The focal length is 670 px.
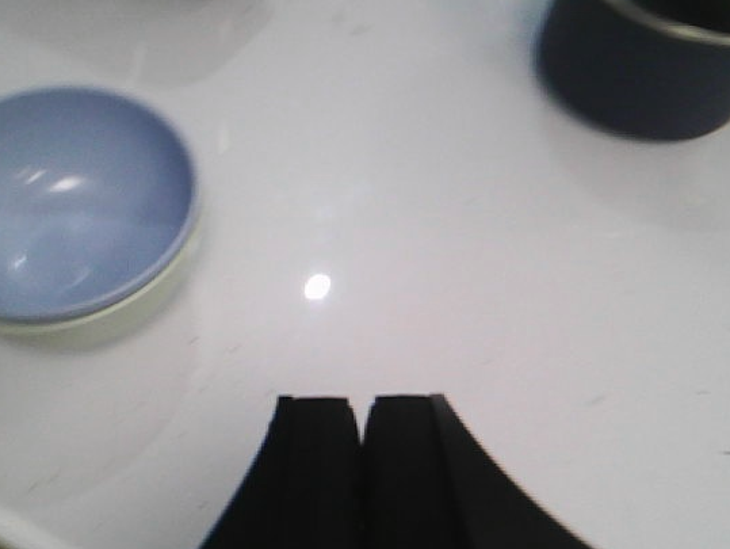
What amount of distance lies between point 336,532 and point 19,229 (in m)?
0.345

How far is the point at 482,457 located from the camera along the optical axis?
0.096 metres

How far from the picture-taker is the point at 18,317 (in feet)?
0.967

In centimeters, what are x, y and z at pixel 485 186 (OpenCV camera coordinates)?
(8.0, -5.9, 44.7)

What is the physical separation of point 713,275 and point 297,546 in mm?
410

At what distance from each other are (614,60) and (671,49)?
0.117 feet

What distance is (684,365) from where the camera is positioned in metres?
0.383

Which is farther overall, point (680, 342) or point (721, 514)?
point (680, 342)

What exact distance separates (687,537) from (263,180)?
0.308m

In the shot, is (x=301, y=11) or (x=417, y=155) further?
(x=301, y=11)

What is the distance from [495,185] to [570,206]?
51 mm

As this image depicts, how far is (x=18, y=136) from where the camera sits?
0.357 m

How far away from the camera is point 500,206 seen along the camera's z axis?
438 millimetres

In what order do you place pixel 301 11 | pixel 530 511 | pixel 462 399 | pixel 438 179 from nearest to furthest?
pixel 530 511 → pixel 462 399 → pixel 438 179 → pixel 301 11

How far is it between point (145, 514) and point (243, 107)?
0.279 meters

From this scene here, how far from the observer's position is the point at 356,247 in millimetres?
410

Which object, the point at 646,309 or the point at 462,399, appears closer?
the point at 462,399

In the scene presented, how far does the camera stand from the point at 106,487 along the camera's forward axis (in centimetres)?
31.8

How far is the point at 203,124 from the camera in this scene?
0.458 metres

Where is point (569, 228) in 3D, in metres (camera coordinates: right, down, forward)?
(0.131, -0.030, 0.432)

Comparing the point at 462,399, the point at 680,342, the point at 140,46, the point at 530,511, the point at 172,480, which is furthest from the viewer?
the point at 140,46

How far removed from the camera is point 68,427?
33.2 centimetres

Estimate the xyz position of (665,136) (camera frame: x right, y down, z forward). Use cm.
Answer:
(21.0, -9.7, 47.4)
